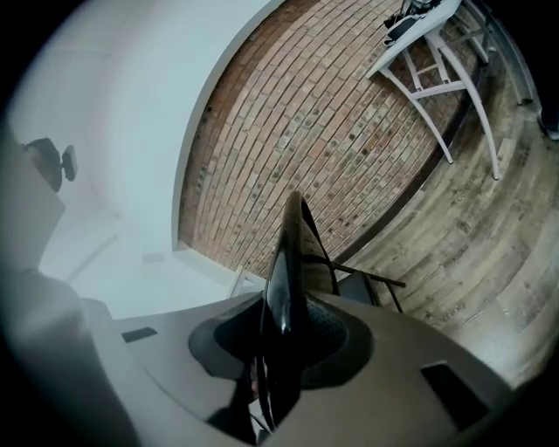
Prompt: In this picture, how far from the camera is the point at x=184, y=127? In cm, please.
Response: 50.2 centimetres

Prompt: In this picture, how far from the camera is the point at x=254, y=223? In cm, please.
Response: 91.7 centimetres

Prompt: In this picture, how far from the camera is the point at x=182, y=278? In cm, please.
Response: 95.4 centimetres

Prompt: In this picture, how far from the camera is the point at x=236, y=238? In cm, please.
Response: 101.5 centimetres

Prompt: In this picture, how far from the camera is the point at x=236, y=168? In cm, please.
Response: 73.4 centimetres

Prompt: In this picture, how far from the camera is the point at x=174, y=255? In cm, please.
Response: 103.4 centimetres

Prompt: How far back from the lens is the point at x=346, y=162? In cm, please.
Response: 64.4 centimetres

